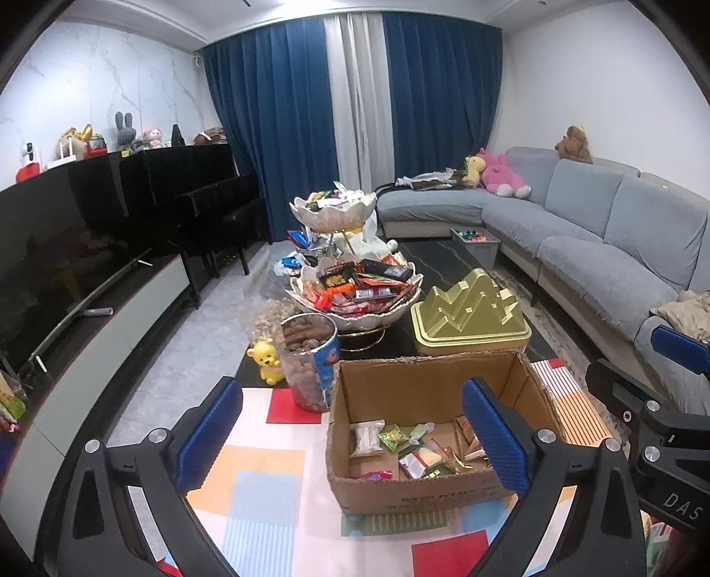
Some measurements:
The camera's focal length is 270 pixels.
the box at <426, 484> vs the spot at pixel <500, 433> closest: The spot at pixel <500, 433>.
depth difference (the spot at pixel <140, 249> farther than the spot at pixel <413, 456>): 1034 millimeters.
sensor-to-bench at <214, 203> distance: 1613 millimeters.
depth reading for the spot at pixel <234, 201>: 1937 millimeters.
distance between the box at <426, 484> and the bench at <214, 203>: 1924 millimeters.
the tiered dish at <355, 289> observed depth: 534 millimeters.
the spot at pixel <492, 485> camera distance: 215 millimeters.
distance between the spot at pixel <199, 360> and the tiered dish at <355, 289>: 1064 millimeters.
